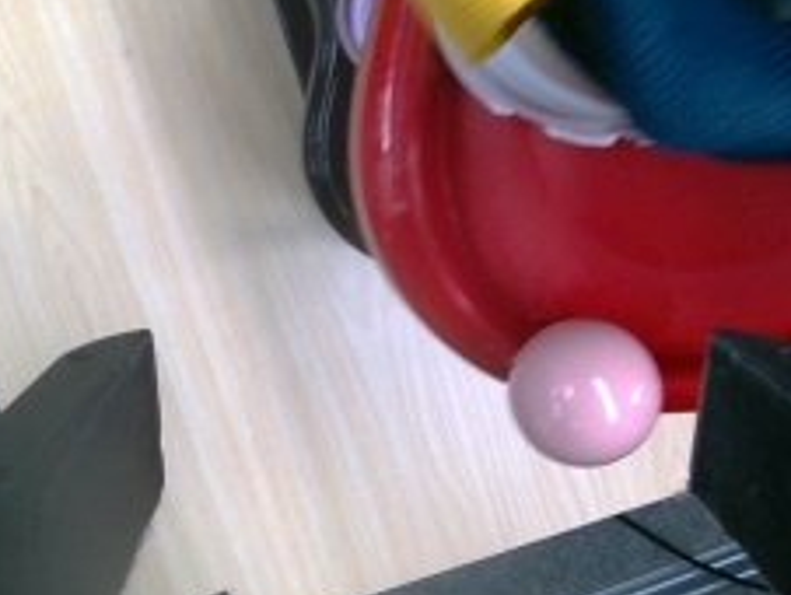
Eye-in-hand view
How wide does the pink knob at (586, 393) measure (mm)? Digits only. 30
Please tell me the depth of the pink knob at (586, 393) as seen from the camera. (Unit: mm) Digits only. 150
